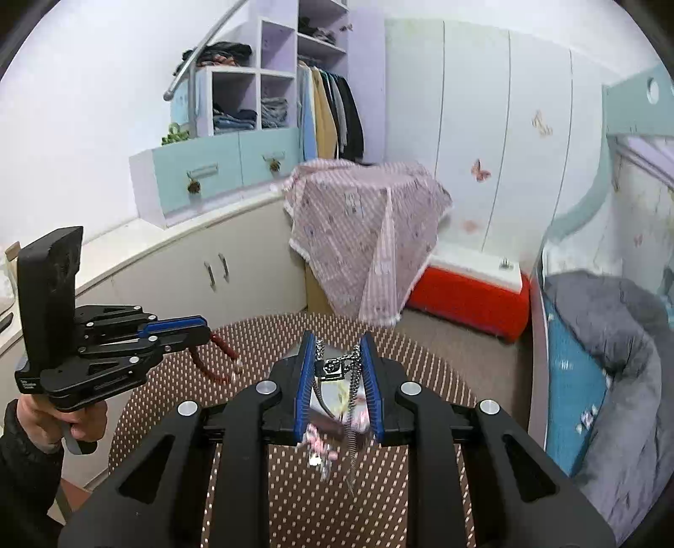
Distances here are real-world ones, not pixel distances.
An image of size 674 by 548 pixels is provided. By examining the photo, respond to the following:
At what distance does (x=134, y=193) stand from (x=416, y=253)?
1.421 metres

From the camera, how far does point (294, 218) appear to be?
3.753 ft

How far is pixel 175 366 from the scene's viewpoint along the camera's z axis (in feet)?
1.235

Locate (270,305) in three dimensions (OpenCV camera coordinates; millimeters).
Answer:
(-316, 146, 1233)

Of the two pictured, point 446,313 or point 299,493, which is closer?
point 299,493

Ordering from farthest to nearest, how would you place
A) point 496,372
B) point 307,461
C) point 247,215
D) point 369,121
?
point 369,121 > point 496,372 > point 247,215 > point 307,461

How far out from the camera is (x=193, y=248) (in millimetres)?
799

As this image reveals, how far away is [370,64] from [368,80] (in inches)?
4.56

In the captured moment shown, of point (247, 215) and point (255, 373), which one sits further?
point (247, 215)

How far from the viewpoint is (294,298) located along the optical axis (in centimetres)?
138.6

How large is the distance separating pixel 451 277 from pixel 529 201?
2.251 ft

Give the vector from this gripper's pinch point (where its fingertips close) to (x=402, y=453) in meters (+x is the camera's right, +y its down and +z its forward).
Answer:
(0.084, 0.191, 0.139)

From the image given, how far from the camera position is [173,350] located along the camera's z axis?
16.1 cm

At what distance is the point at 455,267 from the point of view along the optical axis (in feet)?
4.315

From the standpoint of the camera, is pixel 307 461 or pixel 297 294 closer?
pixel 307 461

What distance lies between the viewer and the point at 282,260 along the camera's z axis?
121.0 cm

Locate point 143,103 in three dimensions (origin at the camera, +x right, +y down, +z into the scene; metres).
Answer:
(-0.874, -0.780, 0.737)

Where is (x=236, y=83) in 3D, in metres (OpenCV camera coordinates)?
(-0.447, -0.861, 0.874)

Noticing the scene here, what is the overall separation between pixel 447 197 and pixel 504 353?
3.140ft

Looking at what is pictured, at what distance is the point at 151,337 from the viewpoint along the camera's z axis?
0.152 m

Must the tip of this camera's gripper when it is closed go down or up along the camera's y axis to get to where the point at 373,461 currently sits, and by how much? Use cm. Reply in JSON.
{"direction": "down", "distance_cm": 19.6}

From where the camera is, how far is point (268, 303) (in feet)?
4.015

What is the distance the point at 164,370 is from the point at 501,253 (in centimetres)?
172.4

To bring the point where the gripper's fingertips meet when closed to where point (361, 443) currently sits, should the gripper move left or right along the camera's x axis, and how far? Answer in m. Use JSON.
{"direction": "right", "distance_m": 0.031}

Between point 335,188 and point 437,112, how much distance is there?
2.856ft

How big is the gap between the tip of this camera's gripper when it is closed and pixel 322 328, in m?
0.353

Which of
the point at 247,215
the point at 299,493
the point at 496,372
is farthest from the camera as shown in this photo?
the point at 496,372
